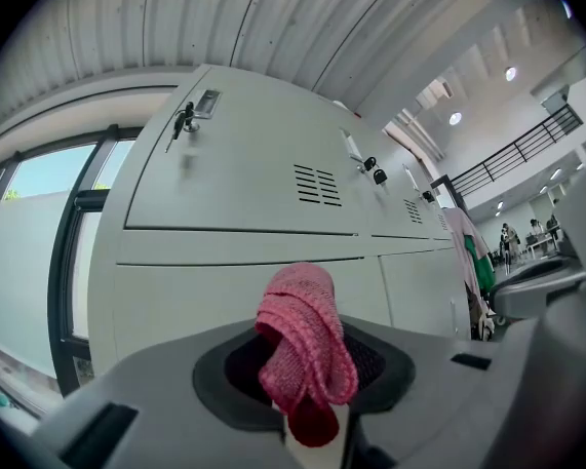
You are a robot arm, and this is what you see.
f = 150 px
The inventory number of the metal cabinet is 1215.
Give me the depth of the spot at (220, 154). Give it in cm. Number only.
=> 16.2
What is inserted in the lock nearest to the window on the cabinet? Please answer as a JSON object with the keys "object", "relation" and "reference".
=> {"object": "key", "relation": "in", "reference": "cabinet lock nearest to the window"}
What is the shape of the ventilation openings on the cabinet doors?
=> The ventilation openings are narrow, elongated horizontal slots.
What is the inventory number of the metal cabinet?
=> The inventory number of the metal cabinet is 1215.
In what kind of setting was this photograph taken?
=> An indoor room with metal cabinets
